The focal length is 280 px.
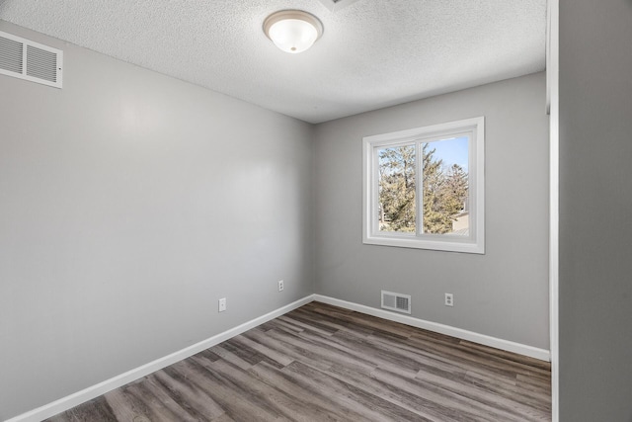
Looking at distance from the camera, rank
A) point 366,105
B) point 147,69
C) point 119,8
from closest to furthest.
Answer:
point 119,8 → point 147,69 → point 366,105

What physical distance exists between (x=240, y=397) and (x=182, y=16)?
8.30ft

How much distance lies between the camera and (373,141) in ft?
11.3

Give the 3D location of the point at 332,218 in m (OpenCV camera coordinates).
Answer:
(0.22, 0.11, 3.80)

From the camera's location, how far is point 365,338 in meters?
2.86

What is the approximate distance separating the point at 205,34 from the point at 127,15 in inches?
16.9

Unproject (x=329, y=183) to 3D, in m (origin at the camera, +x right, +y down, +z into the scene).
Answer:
(0.18, -0.38, 3.82)

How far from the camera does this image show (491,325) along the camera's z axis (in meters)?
2.66

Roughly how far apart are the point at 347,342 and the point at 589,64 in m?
2.77

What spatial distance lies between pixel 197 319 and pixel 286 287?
120 centimetres

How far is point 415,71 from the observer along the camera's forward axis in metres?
2.38

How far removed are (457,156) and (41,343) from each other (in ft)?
12.2

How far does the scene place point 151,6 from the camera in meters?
1.59

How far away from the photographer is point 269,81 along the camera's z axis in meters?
2.57

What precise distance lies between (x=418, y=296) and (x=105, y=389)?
9.43ft

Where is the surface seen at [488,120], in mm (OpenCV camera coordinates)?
(1620, -854, 2645)

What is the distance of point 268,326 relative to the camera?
10.4 ft

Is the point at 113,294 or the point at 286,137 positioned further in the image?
the point at 286,137

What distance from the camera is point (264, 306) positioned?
129 inches

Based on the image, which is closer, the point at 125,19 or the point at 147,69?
the point at 125,19

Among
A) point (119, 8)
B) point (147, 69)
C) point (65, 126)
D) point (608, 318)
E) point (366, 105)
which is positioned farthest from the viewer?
point (366, 105)

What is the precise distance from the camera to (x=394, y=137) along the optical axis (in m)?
3.24

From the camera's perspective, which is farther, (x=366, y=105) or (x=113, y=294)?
(x=366, y=105)
